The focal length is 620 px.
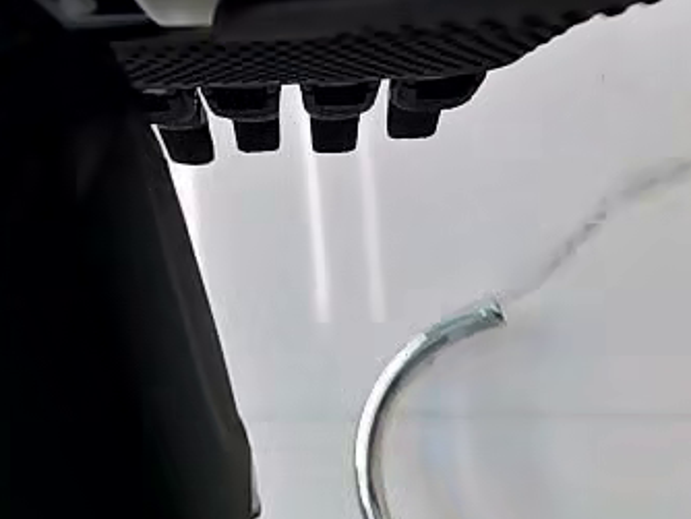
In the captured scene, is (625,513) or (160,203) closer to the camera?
(160,203)

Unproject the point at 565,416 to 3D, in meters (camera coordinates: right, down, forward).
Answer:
(0.147, 0.106, 0.437)

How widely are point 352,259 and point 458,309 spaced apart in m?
0.090

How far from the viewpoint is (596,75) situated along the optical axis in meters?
0.450

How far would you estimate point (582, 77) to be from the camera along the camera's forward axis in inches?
17.85

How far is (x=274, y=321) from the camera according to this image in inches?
20.25

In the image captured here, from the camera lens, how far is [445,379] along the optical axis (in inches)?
18.28

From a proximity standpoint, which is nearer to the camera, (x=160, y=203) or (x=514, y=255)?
(x=160, y=203)

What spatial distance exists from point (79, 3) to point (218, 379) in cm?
4.1

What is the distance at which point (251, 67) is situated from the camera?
0.074 meters

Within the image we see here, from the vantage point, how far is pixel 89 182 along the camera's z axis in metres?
0.049

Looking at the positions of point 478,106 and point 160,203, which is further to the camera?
point 478,106

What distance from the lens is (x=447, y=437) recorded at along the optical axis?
459 mm

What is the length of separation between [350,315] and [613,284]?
0.184 metres

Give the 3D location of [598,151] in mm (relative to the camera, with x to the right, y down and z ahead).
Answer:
(171, -73, 446)

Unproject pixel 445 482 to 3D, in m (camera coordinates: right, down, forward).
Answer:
(0.071, 0.161, 0.456)

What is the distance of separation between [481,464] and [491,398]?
0.153 feet

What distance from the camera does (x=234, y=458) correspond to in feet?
0.237

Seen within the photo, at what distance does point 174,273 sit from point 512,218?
423 millimetres

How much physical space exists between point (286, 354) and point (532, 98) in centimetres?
26.8

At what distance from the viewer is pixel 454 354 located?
0.465 metres
